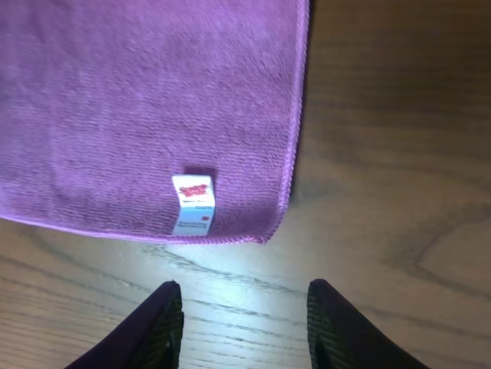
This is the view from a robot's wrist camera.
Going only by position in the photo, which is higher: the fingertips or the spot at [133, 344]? The fingertips.
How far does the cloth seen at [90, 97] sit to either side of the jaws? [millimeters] 87 millimeters to the left.
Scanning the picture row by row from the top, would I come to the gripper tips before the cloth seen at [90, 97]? No.
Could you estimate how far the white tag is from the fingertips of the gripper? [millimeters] Around 100 millimeters.
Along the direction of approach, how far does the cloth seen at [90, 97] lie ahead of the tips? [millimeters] Around 121 millimeters.
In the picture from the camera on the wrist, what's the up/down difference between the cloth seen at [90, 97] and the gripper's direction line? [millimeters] 37 millimeters up.
